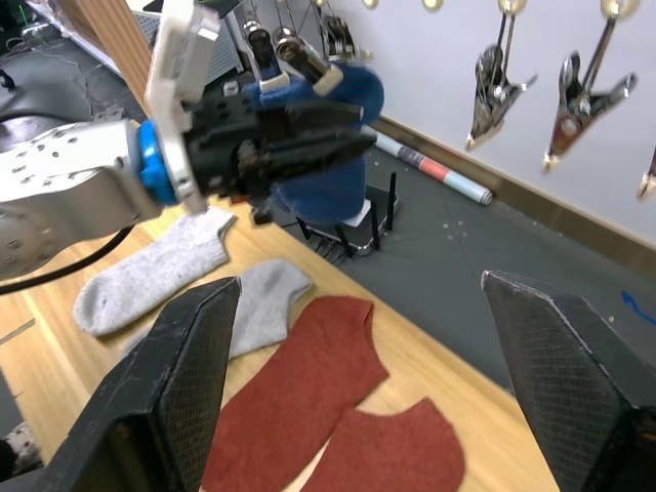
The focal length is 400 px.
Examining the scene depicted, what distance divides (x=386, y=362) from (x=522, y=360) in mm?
257

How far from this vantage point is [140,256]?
1.417 ft

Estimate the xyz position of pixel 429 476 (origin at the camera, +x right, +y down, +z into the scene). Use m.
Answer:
(0.070, 0.162, 0.280)

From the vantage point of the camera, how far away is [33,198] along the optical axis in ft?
0.656

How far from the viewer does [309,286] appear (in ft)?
1.244

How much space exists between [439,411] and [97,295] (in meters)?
0.345

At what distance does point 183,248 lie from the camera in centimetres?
43.2

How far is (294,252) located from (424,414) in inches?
7.70

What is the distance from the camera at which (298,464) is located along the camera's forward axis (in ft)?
0.961

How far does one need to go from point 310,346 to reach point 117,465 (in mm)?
293

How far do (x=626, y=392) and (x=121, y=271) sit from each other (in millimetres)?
448

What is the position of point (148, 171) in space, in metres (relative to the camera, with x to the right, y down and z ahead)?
(-0.103, -0.042, 0.225)

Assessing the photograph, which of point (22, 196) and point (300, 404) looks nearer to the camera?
point (22, 196)

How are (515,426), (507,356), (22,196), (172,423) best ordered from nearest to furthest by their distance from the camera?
(172,423)
(507,356)
(22,196)
(515,426)

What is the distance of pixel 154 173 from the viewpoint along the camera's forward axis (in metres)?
0.225

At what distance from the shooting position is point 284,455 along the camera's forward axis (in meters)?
0.298

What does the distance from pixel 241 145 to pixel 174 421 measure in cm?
19.2

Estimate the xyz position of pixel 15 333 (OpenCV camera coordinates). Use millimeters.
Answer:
(-324, 90, 405)

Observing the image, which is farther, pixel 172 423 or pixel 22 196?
pixel 22 196

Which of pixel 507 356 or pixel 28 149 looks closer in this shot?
pixel 507 356

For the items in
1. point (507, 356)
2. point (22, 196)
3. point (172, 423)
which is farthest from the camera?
point (22, 196)

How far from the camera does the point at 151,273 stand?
417 mm

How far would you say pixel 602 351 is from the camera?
0.065m
